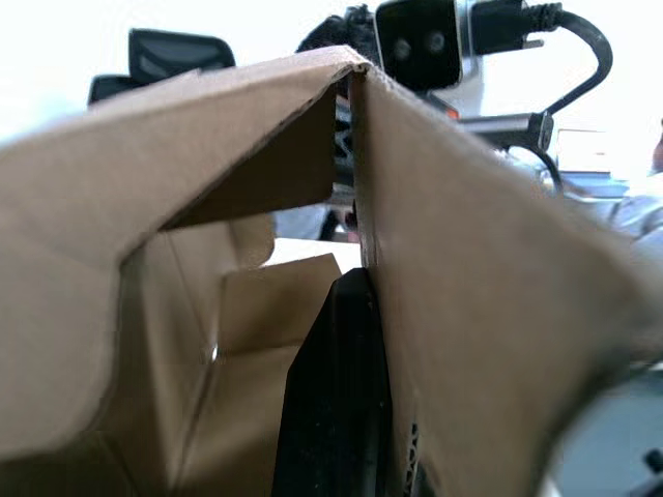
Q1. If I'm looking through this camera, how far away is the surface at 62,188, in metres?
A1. Approximately 0.072 meters.

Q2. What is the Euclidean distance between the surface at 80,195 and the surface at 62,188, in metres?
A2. Approximately 0.004 meters.

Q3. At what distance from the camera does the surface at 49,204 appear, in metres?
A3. Approximately 0.072 meters.

